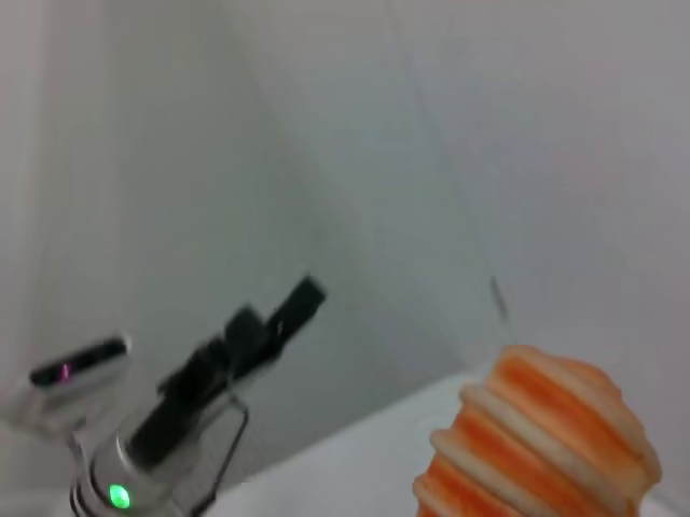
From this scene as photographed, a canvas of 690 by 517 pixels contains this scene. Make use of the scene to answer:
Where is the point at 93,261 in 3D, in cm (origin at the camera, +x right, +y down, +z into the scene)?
(-31.7, 0.1, 80.6)

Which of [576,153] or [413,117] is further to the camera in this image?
[413,117]

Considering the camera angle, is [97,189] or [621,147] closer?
[621,147]

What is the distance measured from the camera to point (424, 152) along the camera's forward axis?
729 mm

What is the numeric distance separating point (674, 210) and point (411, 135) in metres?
0.325

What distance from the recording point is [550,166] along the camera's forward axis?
56.1 cm

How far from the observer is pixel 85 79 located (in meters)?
0.768

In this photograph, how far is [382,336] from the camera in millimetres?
979

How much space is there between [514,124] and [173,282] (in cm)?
48.5

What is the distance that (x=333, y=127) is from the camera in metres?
0.853

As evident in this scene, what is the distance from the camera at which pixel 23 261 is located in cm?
77.4

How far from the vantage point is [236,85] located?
33.23 inches

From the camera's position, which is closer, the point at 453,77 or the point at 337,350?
the point at 453,77

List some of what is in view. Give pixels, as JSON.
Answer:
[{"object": "bread", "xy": [539, 446]}]

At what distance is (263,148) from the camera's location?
87.1 centimetres

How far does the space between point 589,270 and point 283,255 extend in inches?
17.62

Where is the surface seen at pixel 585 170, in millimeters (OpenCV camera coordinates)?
(188, -72, 528)

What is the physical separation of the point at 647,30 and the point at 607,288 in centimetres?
22.4
